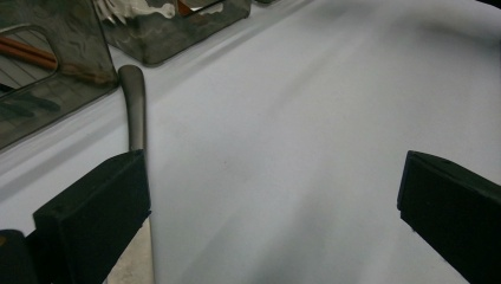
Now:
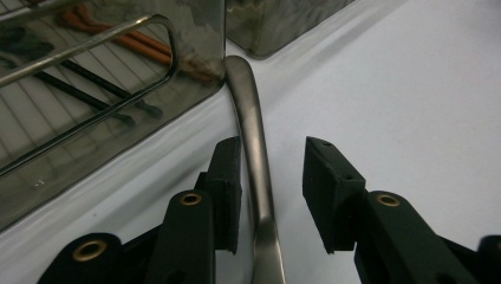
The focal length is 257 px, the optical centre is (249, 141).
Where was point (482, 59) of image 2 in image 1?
[332, 56]
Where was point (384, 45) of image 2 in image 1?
[257, 51]
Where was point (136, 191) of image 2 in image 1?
[35, 165]
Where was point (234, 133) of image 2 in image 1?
[124, 119]
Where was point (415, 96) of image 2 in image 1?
[276, 83]
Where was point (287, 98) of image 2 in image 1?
[172, 92]
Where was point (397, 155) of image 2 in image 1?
[255, 123]
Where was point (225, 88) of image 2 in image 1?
[120, 88]
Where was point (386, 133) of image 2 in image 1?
[249, 109]
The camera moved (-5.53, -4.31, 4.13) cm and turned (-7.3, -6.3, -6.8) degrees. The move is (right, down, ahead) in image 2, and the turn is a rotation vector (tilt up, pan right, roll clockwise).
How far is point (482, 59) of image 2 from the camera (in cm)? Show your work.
In image 1: (332, 56)
Lens distortion: small
Corrected for the turn = (332, 56) rotated by (7.3, 6.3, 6.8) degrees = (382, 26)
Shift in x = 382 - 482 = -100 px
Pixels from centre = 382 - 249 = 133 px
Depth = (focal length * move right - pixels from centre * move ahead) / shift = (257 * (-5.53) - 133 * 4.13) / (-100) = (-1421.21 - 549.29) / (-100) = -1970.5 / (-100) = 19.7 cm
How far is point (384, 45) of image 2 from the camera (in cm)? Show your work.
In image 1: (257, 51)
Lens distortion: small
Corrected for the turn = (257, 51) rotated by (7.3, 6.3, 6.8) degrees = (300, 14)
Shift in x = 300 - 384 = -84 px
Pixels from centre = 300 - 249 = 51 px
Depth = (focal length * move right - pixels from centre * move ahead) / shift = (257 * (-5.53) - 51 * 4.13) / (-84) = (-1421.21 - 210.63) / (-84) = -1631.84 / (-84) = 19.4 cm
